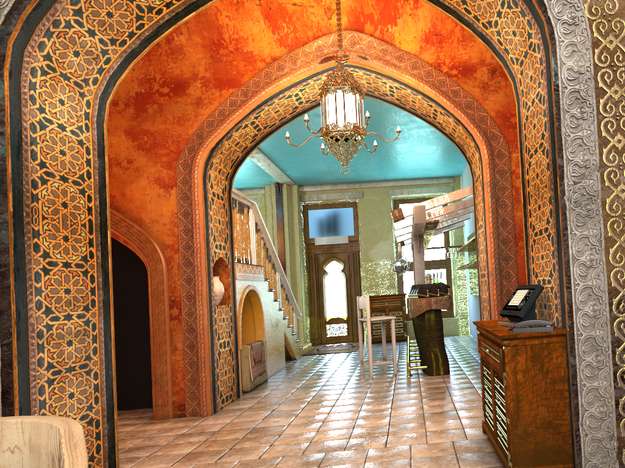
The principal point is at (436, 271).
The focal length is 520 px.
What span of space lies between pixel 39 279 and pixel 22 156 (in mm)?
829

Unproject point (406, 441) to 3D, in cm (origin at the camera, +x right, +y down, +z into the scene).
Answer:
(-26, 156, 475)

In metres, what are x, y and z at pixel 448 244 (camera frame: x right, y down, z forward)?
(0.30, -0.77, 14.65)

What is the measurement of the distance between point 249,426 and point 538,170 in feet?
13.6

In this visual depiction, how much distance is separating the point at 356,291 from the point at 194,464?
1001cm

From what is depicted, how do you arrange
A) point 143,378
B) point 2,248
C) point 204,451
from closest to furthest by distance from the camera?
1. point 2,248
2. point 204,451
3. point 143,378

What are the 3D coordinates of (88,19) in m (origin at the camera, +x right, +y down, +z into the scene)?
(-2.60, -1.86, 3.82)

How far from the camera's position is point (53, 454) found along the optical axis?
1.08 meters

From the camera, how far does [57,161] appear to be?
12.5 feet

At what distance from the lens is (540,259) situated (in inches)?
163

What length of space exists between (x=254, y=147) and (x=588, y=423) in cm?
633

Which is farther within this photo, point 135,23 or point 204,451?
point 204,451

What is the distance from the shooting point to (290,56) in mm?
6549

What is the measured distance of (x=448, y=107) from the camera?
6.71 m

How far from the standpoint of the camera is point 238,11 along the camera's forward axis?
6.30 metres

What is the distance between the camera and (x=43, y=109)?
370cm

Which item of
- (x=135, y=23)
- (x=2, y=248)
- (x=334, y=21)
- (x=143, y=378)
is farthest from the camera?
(x=143, y=378)

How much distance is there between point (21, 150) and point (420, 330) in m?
5.63

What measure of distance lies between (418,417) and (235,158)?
455 cm

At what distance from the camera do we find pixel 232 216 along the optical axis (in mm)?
7637

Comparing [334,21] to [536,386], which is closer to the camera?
[536,386]

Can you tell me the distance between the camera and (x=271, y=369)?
30.8 feet

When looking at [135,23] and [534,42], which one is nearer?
[534,42]
